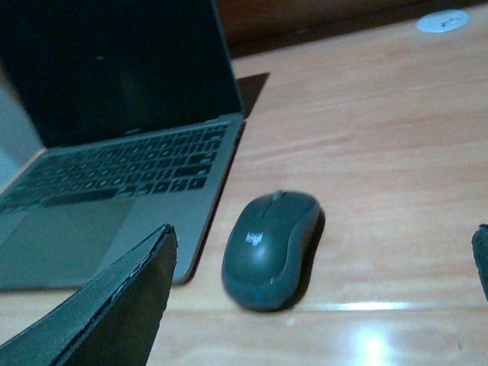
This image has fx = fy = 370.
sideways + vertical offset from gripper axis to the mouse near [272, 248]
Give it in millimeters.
left by 21 / down by 91

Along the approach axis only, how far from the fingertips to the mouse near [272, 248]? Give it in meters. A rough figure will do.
0.09

